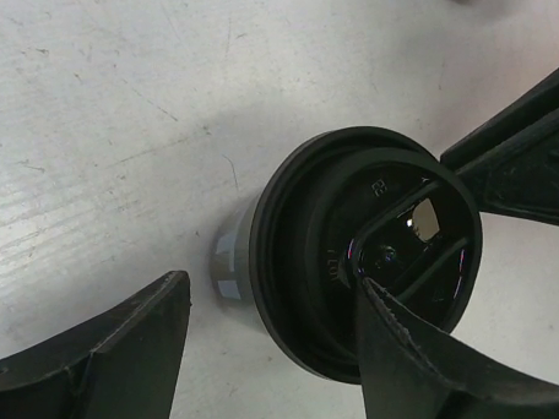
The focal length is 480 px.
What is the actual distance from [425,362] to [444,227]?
9.8 centimetres

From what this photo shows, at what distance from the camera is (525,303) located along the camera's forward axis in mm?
339

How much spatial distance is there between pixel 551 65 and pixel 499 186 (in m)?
0.292

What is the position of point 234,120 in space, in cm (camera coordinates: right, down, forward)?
(-2.3, -4.6, 25.5)

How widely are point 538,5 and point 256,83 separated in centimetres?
28.4

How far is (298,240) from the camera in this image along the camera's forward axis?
147 mm

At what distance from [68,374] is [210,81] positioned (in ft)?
0.660

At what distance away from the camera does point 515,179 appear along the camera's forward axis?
0.542 ft

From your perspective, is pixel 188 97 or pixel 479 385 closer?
pixel 479 385

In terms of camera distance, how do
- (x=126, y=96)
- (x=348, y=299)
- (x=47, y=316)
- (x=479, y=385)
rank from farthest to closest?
(x=126, y=96)
(x=47, y=316)
(x=348, y=299)
(x=479, y=385)

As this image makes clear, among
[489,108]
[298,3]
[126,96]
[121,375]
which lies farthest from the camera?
[489,108]

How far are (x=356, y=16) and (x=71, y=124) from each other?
0.185 m

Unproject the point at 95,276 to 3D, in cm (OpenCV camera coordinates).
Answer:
(-8.1, 3.0, 21.2)

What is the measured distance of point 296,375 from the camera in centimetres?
24.9

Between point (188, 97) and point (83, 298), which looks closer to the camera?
point (83, 298)

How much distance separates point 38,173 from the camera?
20.8 centimetres

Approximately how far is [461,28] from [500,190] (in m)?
0.227

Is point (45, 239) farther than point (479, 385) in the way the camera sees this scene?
Yes

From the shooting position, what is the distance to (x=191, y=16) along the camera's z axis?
9.94 inches

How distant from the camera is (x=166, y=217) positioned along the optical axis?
230mm

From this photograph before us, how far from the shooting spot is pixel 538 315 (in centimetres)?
34.3

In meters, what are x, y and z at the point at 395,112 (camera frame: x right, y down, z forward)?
(0.073, -0.061, 0.307)

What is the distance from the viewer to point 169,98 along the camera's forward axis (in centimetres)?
24.0
